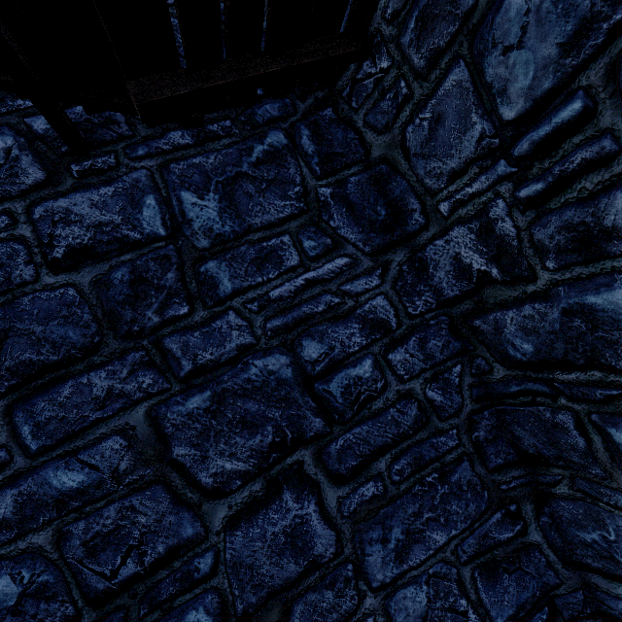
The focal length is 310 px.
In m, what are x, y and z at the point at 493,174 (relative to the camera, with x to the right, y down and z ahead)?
(1.12, -0.84, 1.91)

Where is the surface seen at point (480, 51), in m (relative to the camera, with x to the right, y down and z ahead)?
(0.92, -1.40, 1.68)

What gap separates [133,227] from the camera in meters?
2.36

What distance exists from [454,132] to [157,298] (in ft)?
7.73

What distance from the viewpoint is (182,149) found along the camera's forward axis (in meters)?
2.53

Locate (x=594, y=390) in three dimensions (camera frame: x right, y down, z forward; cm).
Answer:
(176, 49, 194)

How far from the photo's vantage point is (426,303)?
107 inches

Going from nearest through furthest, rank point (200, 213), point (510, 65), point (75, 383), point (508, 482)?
point (510, 65) < point (75, 383) < point (200, 213) < point (508, 482)

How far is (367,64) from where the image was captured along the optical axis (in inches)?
95.5

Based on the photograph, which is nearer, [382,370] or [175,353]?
[175,353]

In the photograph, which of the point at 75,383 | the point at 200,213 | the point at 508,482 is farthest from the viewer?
the point at 508,482

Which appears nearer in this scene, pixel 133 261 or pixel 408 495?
pixel 133 261

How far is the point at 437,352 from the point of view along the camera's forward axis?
271 centimetres

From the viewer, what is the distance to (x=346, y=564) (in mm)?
2332

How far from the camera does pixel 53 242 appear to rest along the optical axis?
2230mm

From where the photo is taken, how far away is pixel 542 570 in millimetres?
2646

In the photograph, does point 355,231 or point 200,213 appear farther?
point 355,231

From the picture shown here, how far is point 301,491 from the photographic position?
7.68ft

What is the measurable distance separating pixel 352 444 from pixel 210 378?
4.02 ft

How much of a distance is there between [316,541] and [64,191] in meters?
3.19

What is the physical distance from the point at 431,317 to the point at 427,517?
5.35 feet

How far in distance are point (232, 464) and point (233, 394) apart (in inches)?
19.5

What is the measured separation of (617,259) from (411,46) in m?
1.77
